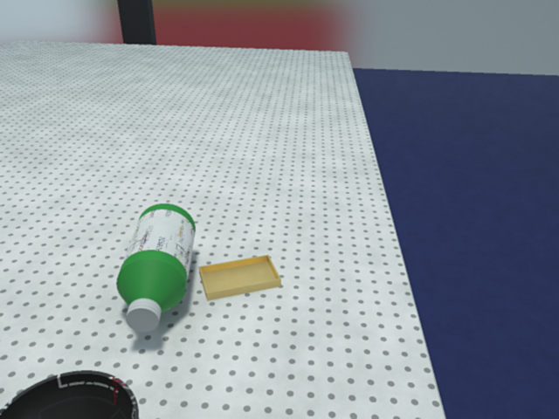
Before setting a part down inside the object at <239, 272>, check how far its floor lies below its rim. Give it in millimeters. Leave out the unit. 8
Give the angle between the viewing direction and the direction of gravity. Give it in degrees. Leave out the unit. 59
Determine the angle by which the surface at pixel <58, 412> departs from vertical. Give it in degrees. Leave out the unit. 35
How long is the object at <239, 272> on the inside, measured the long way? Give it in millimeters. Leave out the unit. 81
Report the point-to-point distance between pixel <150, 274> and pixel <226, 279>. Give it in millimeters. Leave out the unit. 109
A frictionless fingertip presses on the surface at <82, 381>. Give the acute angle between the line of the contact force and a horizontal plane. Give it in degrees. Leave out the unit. 16
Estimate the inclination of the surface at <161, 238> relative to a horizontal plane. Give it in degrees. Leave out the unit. 13
